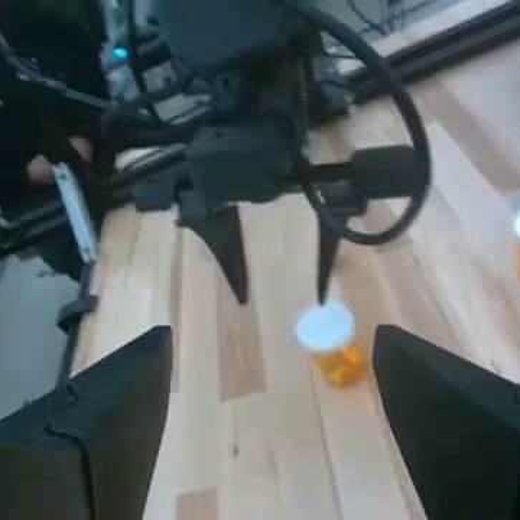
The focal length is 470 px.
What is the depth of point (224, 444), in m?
0.403
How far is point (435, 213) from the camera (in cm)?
47.7
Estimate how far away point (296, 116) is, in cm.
27.5
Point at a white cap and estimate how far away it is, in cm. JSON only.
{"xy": [325, 330], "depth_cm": 35.7}
